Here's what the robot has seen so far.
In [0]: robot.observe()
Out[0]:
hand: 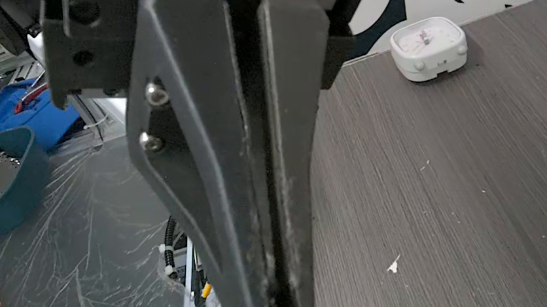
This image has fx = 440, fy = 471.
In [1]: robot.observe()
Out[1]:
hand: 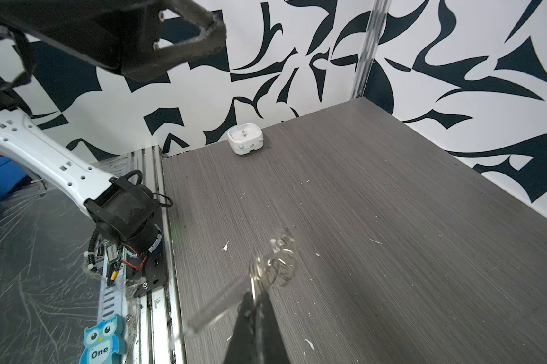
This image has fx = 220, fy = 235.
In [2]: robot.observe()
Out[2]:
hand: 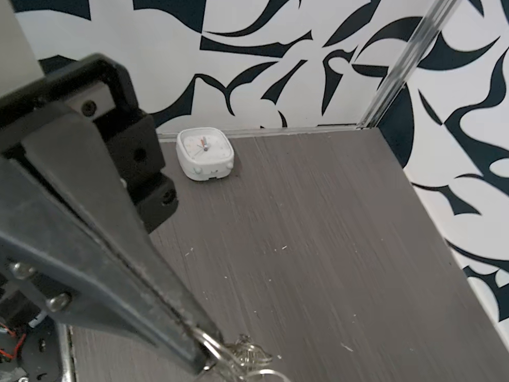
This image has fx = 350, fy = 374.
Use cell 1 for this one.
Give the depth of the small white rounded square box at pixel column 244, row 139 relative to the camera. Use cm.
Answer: Approx. 58.8cm
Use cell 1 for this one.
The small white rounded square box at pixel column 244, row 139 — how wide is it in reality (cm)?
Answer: Approx. 9.5cm
